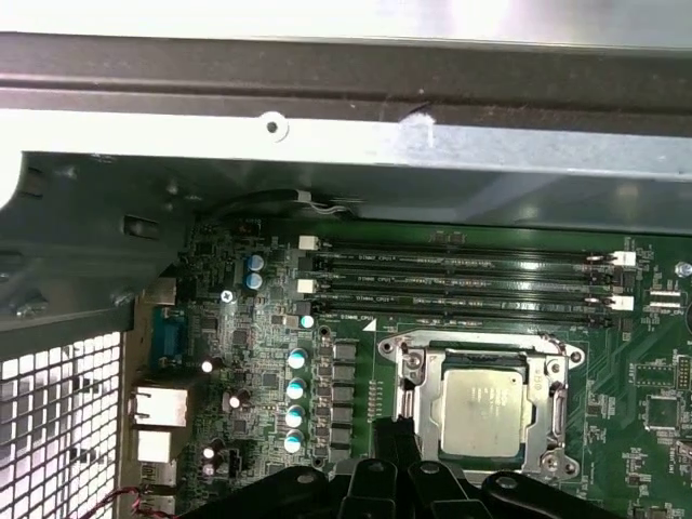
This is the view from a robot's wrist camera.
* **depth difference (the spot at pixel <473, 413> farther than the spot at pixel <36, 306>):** 10 centimeters.
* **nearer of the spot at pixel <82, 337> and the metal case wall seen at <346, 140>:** The metal case wall seen at <346, 140>.
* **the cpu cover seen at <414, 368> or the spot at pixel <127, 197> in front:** The spot at pixel <127, 197>.
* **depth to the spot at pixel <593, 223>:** 19 centimeters.
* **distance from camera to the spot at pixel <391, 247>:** 21 centimeters.
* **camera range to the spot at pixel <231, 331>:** 22 centimeters.
